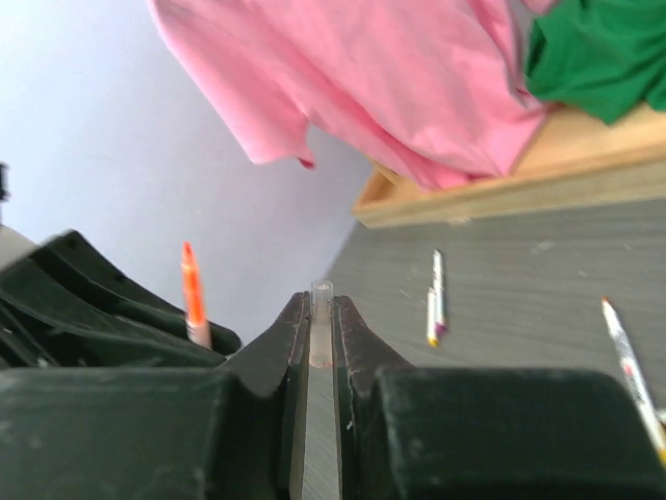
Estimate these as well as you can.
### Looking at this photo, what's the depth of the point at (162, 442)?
3.1 centimetres

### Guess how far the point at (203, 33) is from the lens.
42.7 centimetres

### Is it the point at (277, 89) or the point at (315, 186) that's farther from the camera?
the point at (315, 186)

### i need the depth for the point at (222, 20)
42.8 centimetres

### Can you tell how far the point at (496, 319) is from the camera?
42.7 centimetres

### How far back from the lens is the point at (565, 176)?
40.1 centimetres

